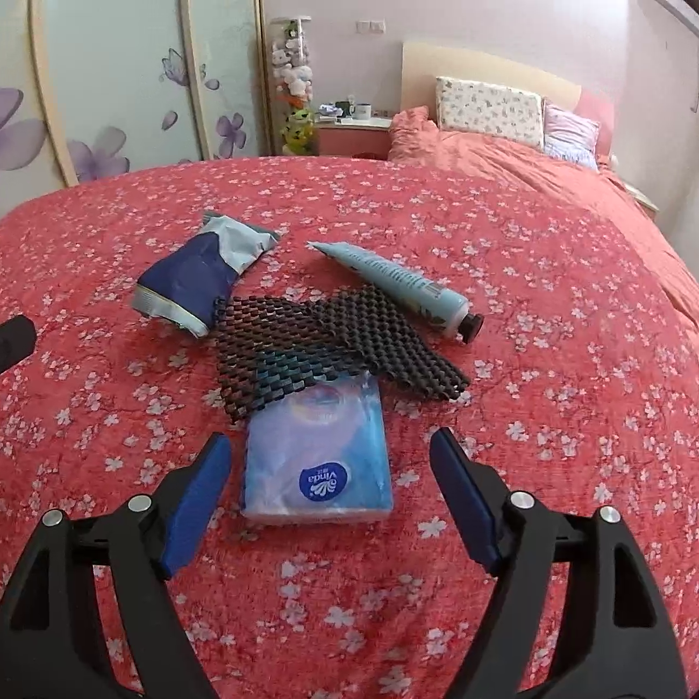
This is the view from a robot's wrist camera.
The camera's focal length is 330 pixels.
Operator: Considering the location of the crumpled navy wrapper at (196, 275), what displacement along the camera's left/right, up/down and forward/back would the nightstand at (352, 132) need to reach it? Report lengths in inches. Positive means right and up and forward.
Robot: [-6.7, -45.3, -54.0]
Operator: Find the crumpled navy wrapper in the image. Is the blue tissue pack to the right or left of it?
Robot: right
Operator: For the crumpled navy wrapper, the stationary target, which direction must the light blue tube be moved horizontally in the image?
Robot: left
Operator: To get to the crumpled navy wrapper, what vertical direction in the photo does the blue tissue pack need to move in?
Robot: up
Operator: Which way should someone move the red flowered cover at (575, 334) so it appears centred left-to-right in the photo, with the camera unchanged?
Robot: left
